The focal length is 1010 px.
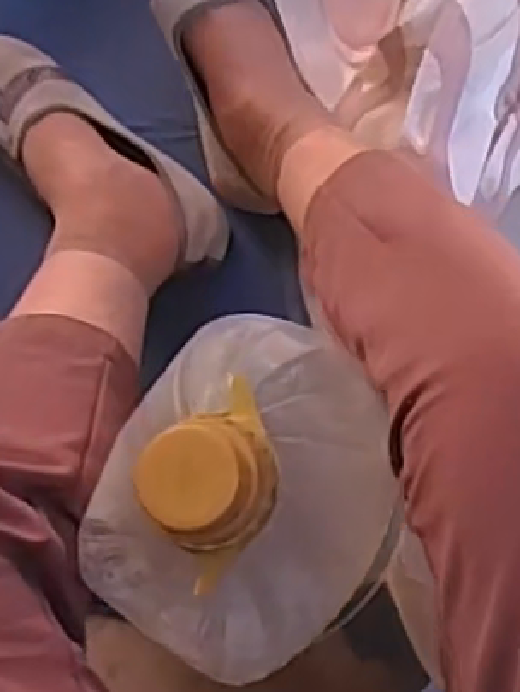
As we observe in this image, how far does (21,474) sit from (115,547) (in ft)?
0.17

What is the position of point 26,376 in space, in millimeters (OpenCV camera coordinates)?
(-118, 16, 533)

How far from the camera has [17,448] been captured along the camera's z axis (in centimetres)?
48.4

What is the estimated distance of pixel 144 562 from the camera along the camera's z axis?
17.70 inches

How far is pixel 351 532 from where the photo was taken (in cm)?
45.5

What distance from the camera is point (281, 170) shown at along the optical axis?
64.4 cm

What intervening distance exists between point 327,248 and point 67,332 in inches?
5.95

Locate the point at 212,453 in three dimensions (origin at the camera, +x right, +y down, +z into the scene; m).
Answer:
(-0.017, 0.040, 0.380)

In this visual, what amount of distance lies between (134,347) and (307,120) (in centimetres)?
18.5

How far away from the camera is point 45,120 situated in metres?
0.72

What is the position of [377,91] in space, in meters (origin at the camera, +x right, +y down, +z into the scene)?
(0.080, -0.173, 0.684)

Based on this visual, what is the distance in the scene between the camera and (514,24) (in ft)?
1.97

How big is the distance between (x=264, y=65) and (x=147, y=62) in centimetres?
14.3

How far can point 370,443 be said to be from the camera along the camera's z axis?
46.0cm

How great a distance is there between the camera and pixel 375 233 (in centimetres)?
50.7

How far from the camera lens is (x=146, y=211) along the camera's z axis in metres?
0.69
